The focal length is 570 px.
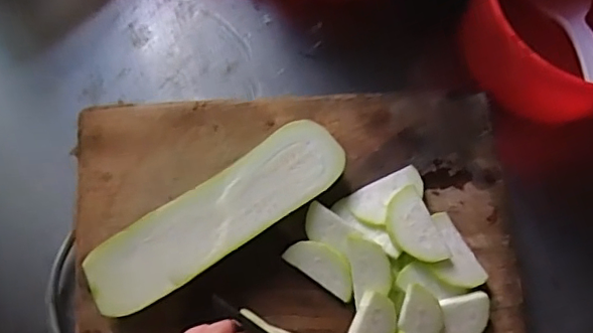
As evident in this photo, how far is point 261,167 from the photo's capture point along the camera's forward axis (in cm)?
45.2

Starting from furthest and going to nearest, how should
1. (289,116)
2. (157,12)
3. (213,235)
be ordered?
(157,12) > (289,116) > (213,235)

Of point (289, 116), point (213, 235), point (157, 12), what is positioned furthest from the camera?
point (157, 12)

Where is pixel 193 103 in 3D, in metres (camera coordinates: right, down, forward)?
(-0.090, -0.055, 0.490)

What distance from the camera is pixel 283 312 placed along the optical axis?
446 millimetres

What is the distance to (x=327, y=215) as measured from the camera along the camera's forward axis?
17.72 inches

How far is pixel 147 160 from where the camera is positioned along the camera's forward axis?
47.2 cm

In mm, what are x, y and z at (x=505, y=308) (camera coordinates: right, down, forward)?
(164, 112, 457)

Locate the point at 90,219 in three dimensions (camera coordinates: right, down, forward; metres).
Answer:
(-0.172, 0.044, 0.459)

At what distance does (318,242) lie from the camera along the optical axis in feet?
1.468

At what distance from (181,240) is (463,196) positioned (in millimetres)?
234

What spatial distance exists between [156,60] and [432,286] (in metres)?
0.318

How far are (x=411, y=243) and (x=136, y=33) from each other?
32.1 centimetres

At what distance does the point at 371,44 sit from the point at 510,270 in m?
0.232

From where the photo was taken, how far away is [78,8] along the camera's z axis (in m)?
0.551

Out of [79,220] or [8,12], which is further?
[8,12]

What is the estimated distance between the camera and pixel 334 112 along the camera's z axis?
498 millimetres

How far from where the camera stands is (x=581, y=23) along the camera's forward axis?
1.663ft

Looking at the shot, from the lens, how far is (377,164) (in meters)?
0.485

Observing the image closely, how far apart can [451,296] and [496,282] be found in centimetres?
4.4

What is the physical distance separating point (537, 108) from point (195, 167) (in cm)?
28.4

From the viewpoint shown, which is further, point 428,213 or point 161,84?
point 161,84

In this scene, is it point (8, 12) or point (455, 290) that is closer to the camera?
point (455, 290)
